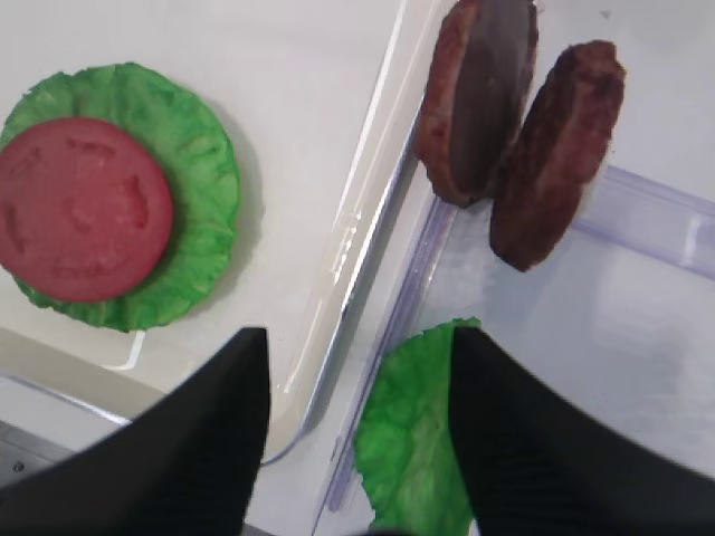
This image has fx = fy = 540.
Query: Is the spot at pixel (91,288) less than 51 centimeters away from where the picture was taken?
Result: Yep
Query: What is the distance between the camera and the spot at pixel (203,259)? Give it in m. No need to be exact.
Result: 0.25 meters
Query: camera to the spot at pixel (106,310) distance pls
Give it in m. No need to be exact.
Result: 0.25 meters
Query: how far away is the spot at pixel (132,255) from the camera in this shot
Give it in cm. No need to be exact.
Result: 24 centimeters
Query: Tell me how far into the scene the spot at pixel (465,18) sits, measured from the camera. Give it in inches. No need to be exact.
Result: 7 inches
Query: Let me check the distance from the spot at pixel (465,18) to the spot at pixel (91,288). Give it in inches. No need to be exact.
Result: 7 inches
